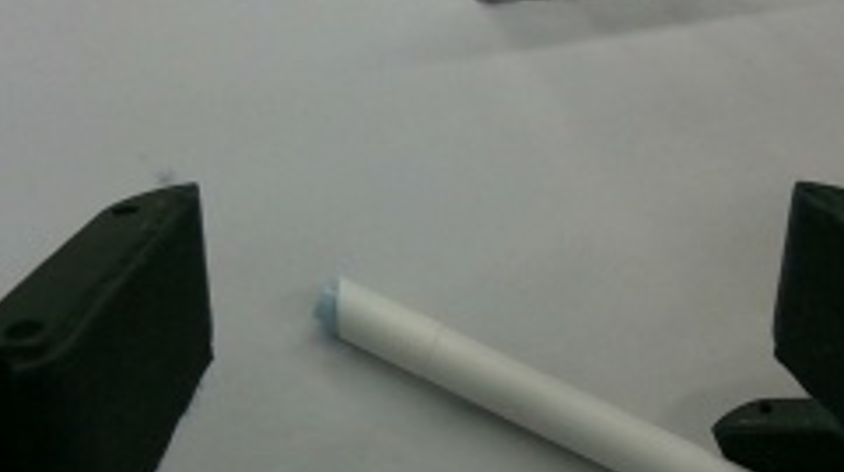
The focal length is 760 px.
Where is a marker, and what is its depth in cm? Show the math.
Pixel: (674, 466)
Endpoints: (526, 428), (550, 378)
Size in the image = √((550 - 526)² + (428 - 378)²) = 55 px
Actual size ≈ 1.2 cm
Depth = focal length × actual size / size in the image = 760 × 1.2 / 55 = 16.6 cm
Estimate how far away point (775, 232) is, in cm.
23.7
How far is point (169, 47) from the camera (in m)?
0.235
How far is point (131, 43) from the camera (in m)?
0.232
